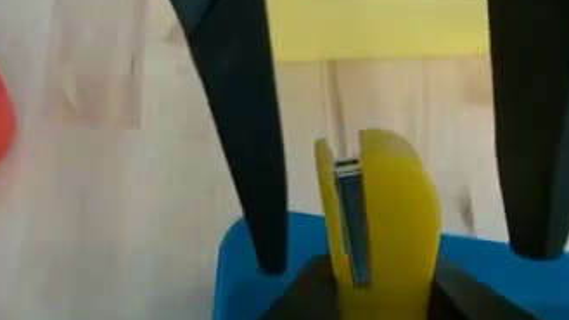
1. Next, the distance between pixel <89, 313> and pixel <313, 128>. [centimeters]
14.1 cm or so.
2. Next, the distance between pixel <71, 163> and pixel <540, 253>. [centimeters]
22.4 cm or so.
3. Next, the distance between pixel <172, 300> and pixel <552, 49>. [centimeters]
20.4 cm or so.
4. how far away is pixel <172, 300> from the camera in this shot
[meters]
0.252 m or so.
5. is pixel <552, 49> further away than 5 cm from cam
yes
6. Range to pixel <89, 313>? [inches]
The depth is 9.5 in.
